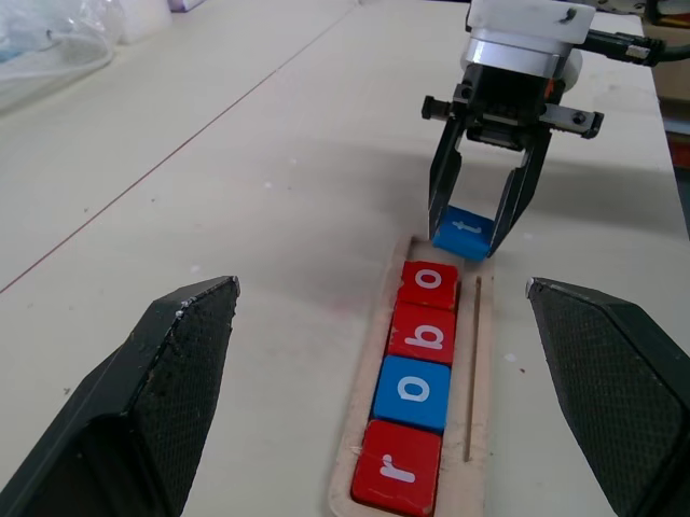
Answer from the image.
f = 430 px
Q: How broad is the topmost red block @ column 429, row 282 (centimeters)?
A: ~3.0 centimeters.
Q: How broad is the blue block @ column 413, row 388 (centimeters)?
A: ~3.2 centimeters.
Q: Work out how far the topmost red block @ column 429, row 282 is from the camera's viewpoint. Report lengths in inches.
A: ~9.3 inches.
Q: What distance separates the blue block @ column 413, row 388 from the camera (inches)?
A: ~7.6 inches.
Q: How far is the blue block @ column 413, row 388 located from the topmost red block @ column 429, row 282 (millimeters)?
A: ~65 millimeters.
